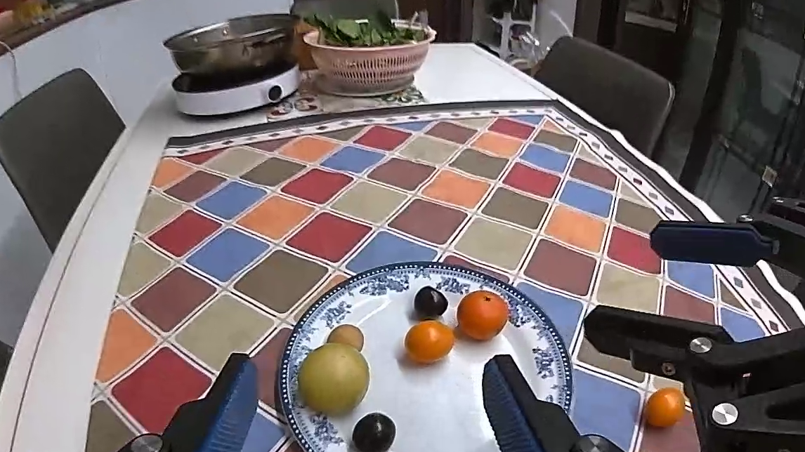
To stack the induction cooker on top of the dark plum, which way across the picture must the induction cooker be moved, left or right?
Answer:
Right.
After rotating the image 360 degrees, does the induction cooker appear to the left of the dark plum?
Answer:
Yes.
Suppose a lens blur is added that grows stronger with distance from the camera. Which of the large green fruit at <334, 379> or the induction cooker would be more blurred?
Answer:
The induction cooker.
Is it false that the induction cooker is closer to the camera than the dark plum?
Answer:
Yes.
